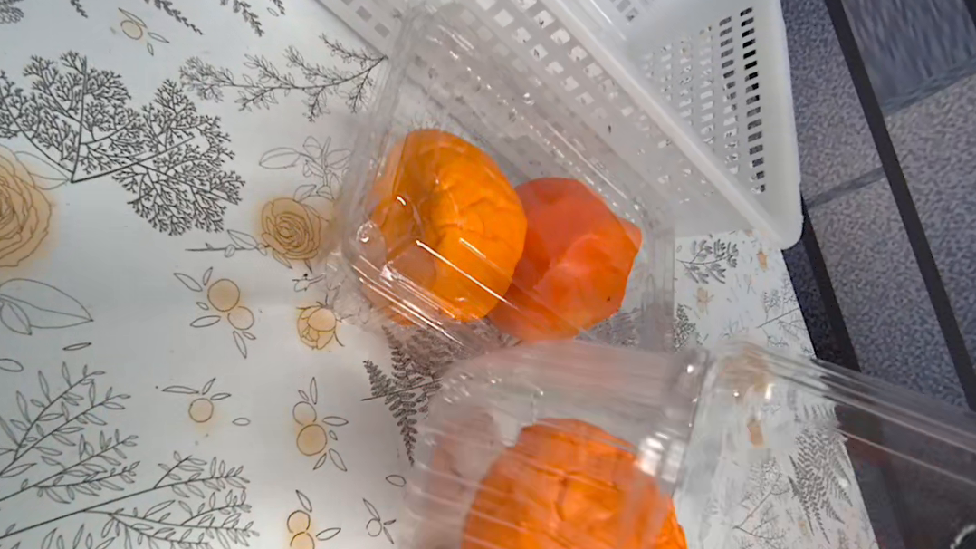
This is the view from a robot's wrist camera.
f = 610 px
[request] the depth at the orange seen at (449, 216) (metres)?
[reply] About 0.230 m.
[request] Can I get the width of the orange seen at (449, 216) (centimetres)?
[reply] About 6.1 cm.
